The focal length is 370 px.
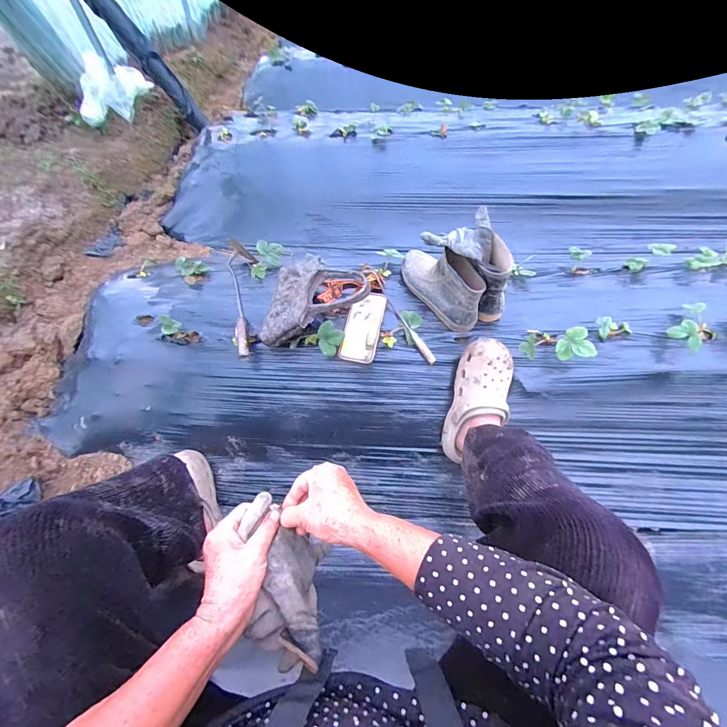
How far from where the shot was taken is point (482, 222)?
0.71 meters

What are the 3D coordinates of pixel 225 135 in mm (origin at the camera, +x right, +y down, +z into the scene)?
(-458, -757, 1212)

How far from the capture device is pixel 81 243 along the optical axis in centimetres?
111.6

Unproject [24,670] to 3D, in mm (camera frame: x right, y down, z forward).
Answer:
(-301, 272, 324)

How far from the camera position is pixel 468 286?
0.70 meters

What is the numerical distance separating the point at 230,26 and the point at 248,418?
2109 millimetres

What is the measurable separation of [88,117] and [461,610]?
1653 millimetres

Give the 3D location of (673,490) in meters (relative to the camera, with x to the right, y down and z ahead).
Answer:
(0.654, 0.269, 0.772)

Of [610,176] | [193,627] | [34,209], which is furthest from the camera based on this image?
[610,176]

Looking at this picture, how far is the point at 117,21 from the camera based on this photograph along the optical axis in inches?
44.53

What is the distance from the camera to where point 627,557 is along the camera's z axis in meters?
0.33

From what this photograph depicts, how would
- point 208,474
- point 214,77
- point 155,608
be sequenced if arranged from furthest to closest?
point 214,77 → point 208,474 → point 155,608

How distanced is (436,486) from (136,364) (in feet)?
2.39

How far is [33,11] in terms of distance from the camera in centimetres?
104.9

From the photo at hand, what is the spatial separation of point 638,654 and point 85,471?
1011 millimetres

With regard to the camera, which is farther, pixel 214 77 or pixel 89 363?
pixel 214 77

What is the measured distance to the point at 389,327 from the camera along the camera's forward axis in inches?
31.13

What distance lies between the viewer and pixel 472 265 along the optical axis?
69.5cm

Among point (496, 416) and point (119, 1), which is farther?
point (119, 1)

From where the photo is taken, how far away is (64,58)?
3.678 ft

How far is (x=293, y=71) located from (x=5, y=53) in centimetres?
124.6

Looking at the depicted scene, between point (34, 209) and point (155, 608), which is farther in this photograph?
point (34, 209)

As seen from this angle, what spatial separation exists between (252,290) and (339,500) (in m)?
0.61
